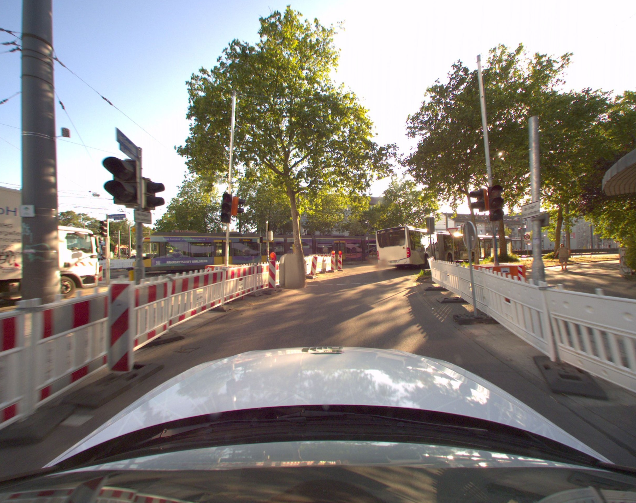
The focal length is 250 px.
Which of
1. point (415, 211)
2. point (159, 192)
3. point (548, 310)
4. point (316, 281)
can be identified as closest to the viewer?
point (548, 310)

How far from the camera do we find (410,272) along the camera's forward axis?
54.6ft

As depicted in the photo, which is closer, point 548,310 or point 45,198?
point 548,310

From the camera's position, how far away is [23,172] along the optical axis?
647cm

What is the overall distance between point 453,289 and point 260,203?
3916 cm

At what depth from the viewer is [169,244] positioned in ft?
65.5

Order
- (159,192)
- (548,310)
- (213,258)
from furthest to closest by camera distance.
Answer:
(213,258) → (159,192) → (548,310)

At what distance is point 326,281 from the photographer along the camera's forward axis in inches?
503

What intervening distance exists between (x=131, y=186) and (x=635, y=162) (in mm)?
10055

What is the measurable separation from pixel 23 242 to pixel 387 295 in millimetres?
10229

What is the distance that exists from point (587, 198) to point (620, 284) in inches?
201

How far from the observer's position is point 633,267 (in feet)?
29.0

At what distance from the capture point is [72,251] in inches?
351

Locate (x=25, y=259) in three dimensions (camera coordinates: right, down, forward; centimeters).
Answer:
(-733, 21, 638)

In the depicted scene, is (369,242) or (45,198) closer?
(45,198)

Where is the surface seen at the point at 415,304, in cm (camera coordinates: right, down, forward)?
(285, 150, 736)

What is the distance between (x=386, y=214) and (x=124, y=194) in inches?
2305

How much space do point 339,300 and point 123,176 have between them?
599 centimetres

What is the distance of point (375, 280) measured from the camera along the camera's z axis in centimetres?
1285

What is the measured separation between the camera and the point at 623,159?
574cm

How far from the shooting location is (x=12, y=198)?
23.6 ft

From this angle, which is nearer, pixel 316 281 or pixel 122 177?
pixel 122 177

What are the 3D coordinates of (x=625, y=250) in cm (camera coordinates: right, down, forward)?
(1098, -2, 899)
